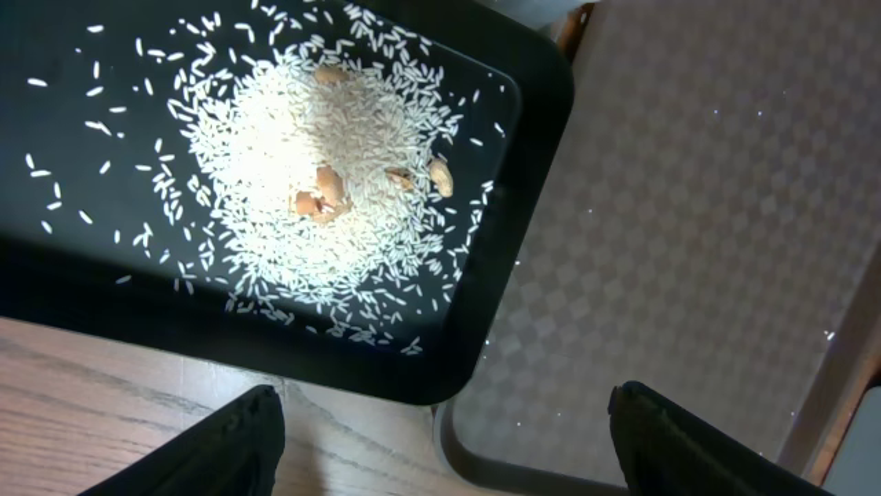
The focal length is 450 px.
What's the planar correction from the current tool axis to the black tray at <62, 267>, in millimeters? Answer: left 181 millimeters, down 29 millimeters
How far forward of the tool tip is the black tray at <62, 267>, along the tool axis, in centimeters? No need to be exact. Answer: 11 centimeters
